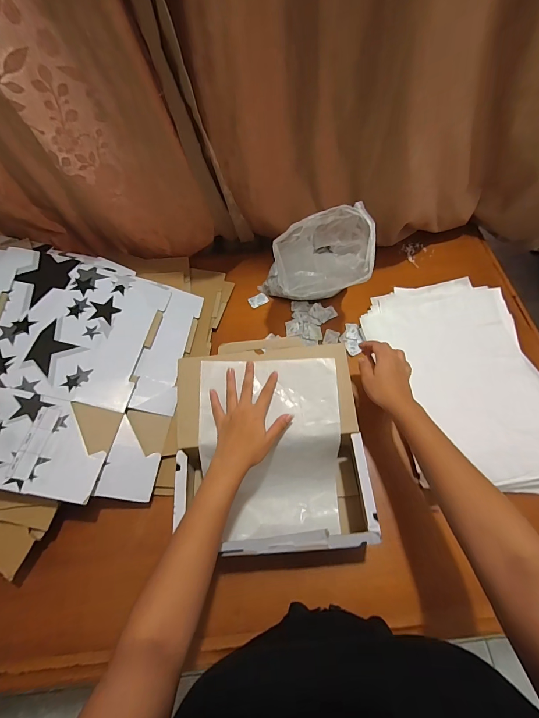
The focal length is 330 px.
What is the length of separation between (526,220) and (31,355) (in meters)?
1.04

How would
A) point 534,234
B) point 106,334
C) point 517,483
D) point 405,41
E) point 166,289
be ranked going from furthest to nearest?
point 534,234, point 166,289, point 106,334, point 517,483, point 405,41

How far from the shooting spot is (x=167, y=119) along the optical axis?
0.51 metres

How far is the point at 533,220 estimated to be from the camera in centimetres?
73.8

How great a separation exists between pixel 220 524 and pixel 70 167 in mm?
621

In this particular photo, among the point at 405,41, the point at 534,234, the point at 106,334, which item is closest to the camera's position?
the point at 405,41

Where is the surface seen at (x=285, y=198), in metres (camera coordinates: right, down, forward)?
(0.032, -0.325, 0.666)

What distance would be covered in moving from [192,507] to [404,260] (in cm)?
69.0

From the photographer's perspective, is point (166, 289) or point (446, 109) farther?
point (166, 289)

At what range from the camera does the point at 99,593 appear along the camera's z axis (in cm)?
53.8

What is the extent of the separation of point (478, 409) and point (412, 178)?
1.387ft

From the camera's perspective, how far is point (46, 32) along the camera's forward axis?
0.43 m

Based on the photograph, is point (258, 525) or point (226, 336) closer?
point (258, 525)

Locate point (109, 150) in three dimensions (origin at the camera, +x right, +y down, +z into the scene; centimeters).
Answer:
(-27.4, -35.8, 56.6)

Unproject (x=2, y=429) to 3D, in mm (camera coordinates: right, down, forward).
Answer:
(-412, 108, 509)

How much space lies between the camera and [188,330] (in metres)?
0.68

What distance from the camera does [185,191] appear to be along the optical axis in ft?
2.19

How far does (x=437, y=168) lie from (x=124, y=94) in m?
0.54

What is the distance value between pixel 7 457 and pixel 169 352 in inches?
11.57

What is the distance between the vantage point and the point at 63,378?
0.56 m

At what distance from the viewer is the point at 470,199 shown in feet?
2.34

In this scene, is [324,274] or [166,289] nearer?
[324,274]

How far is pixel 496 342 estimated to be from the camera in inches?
24.99
